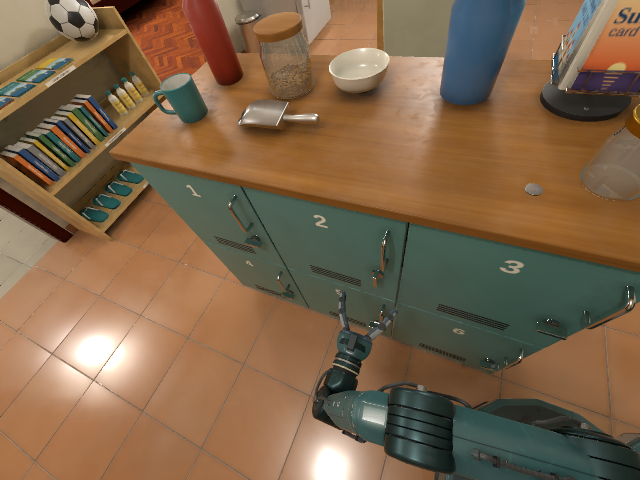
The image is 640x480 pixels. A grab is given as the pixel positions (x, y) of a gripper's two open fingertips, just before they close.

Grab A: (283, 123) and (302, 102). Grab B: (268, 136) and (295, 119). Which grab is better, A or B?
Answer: B

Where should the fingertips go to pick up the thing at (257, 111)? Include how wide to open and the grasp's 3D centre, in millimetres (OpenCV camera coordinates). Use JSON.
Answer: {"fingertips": [[276, 135], [295, 112]], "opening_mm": 87, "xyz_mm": [-78, -269, 661]}

